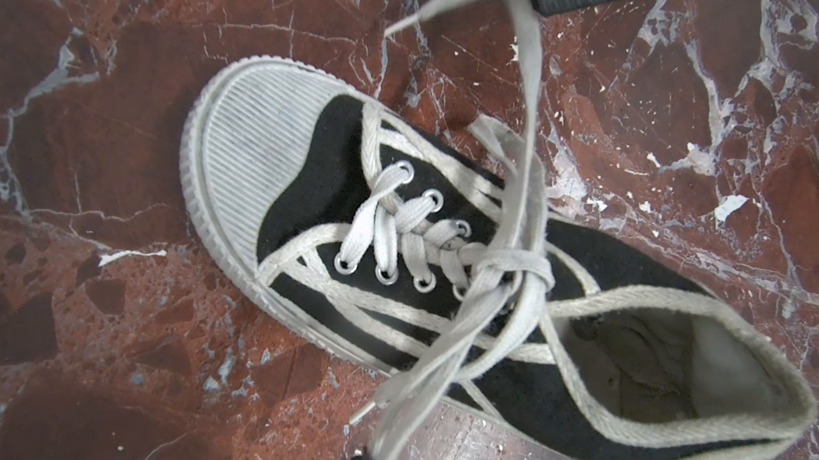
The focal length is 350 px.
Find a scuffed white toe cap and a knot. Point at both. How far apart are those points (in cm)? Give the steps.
Scuffed white toe cap: pixel (258, 108), depth ≈ 13.1 cm
Knot: pixel (512, 260), depth ≈ 10.6 cm
Gap across the image ≈ 10.0 cm
Depth gap = 13.1 − 10.6 = 2.5 cm
Total distance = √(gap across the image² + depth gap²) = √(10.0² + 2.5²) = 10.3 cm
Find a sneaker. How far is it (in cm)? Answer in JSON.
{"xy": [522, 319], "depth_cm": 10.5}
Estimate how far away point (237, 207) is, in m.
0.128
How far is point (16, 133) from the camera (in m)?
0.151
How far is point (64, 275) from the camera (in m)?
0.150
